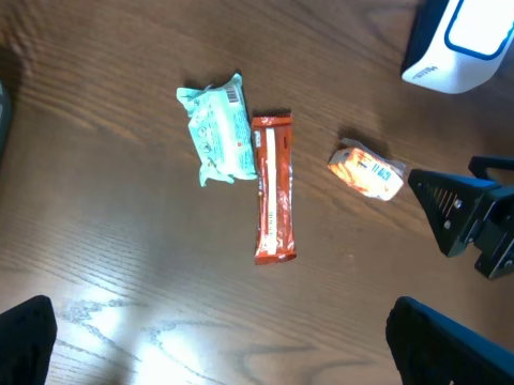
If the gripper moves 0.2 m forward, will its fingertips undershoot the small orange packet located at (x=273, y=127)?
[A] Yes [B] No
A
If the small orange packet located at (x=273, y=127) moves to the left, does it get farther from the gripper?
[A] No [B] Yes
A
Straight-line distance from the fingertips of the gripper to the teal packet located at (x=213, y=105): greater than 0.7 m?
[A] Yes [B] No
B
